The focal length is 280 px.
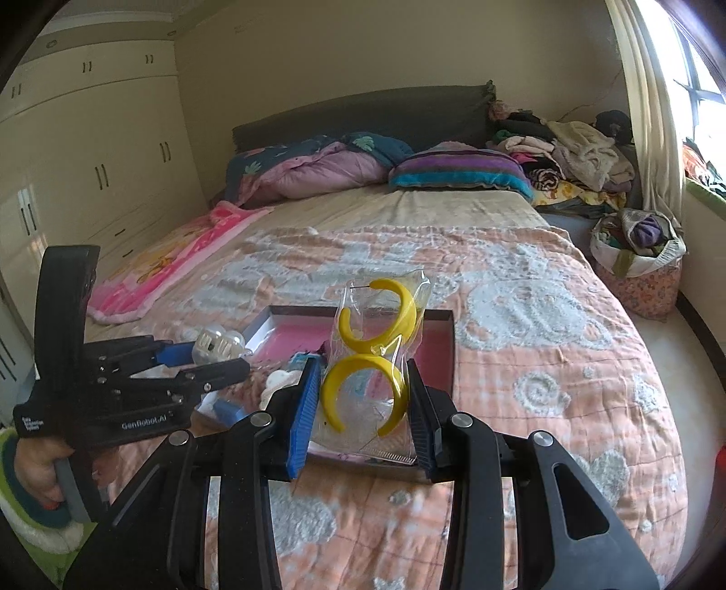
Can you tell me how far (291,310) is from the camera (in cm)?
44.9

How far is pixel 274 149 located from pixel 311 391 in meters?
1.580

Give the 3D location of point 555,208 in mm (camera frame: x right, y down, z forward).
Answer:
(1056, -483, 1187)

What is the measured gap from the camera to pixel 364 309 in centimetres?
14.5

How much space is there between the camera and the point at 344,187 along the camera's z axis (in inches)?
51.89

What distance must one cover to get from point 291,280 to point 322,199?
841mm

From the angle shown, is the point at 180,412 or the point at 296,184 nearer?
the point at 180,412

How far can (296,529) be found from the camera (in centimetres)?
19.1

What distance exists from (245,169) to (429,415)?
5.043 ft

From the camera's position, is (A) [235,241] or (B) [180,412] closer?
(B) [180,412]

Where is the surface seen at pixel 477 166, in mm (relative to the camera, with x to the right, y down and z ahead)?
(491, -551, 1011)

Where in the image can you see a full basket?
(635,254)

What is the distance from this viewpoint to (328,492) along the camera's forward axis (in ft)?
0.734

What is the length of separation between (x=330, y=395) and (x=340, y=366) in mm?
14

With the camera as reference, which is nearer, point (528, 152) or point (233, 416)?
point (233, 416)

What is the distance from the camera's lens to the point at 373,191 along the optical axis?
1.230 m

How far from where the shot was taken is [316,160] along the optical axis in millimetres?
1302

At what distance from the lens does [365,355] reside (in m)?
0.114
